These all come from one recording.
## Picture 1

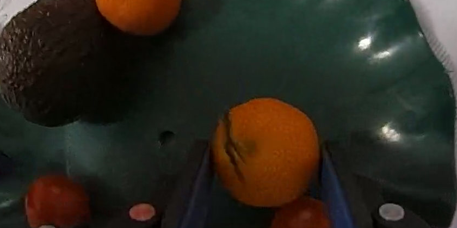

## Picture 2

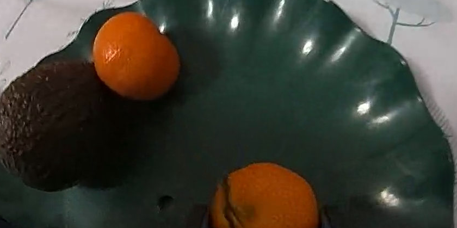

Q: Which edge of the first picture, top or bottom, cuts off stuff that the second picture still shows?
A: top
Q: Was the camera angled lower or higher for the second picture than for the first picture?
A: higher
